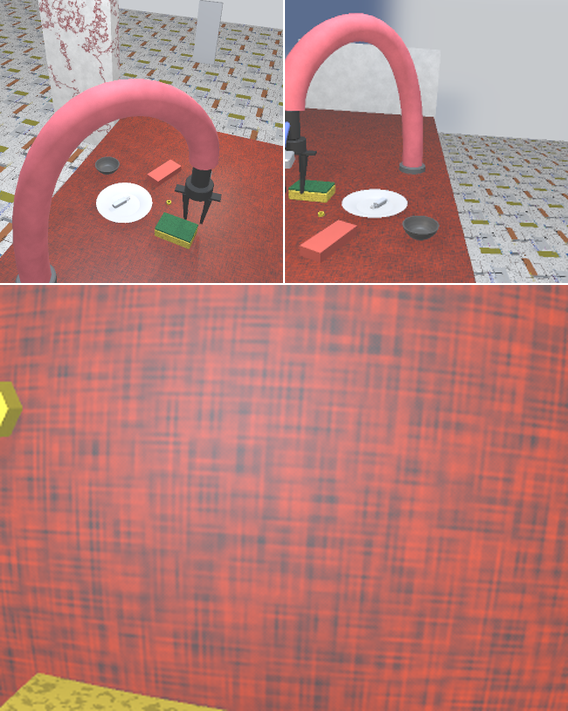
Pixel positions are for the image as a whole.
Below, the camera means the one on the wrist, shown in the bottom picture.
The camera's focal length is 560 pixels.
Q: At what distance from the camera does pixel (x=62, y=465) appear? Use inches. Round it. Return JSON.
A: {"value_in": 5}
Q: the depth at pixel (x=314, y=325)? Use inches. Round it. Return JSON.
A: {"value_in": 4}
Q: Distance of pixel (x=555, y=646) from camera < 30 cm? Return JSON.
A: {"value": true}
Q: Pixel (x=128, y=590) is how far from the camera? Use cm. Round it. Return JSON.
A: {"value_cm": 13}
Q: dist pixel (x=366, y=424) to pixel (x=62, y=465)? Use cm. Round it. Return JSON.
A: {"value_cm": 7}
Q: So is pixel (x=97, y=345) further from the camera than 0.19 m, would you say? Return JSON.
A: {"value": false}
